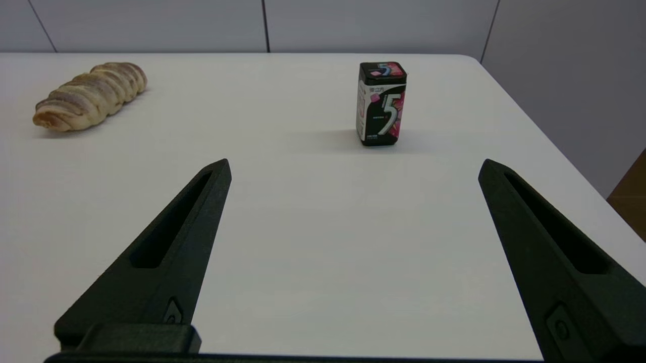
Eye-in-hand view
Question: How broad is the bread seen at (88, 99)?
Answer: 6 centimetres.

